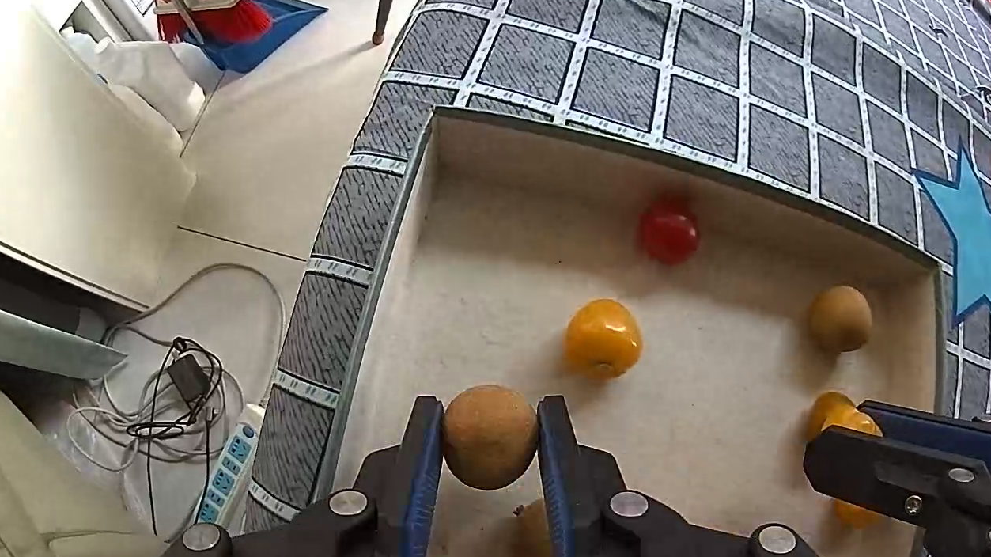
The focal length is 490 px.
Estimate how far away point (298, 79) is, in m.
0.832
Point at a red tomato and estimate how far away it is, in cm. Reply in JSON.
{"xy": [668, 229], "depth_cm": 15.2}
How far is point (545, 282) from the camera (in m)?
0.163
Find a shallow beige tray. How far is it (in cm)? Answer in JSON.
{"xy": [519, 225], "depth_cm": 16.8}
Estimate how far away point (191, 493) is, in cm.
63.2
